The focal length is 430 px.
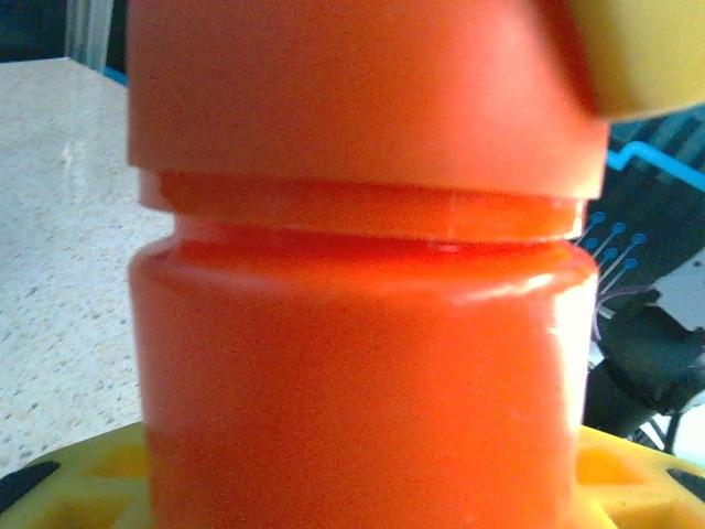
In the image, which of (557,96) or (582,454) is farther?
(582,454)

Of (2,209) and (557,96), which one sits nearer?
(557,96)

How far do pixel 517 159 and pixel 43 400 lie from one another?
0.935 feet

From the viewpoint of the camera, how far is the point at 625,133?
585 millimetres

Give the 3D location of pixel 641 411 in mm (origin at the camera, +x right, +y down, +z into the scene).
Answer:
(259, 132, 380)

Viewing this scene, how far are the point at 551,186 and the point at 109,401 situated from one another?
28.0cm

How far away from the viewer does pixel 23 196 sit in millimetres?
356

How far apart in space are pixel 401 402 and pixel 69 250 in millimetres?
366

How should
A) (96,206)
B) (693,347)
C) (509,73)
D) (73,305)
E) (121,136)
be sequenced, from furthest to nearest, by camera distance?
(121,136) → (96,206) → (693,347) → (73,305) → (509,73)

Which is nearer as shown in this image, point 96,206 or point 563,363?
point 563,363

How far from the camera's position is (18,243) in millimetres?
316

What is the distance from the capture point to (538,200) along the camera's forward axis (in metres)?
0.048

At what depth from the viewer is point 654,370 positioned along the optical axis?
13.71 inches

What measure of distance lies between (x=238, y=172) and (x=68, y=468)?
52 mm

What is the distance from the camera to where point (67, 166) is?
1.349 ft

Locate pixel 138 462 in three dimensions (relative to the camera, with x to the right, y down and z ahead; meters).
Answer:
(-0.034, 0.031, 0.067)

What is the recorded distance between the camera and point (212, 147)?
0.044 m

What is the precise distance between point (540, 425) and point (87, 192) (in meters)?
0.445

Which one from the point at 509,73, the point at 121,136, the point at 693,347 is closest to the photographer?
the point at 509,73

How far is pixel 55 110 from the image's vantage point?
1.584 feet

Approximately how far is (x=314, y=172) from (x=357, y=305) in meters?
0.014

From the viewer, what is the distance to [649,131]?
0.579m

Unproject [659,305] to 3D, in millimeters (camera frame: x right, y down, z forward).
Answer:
(258, 35, 357)
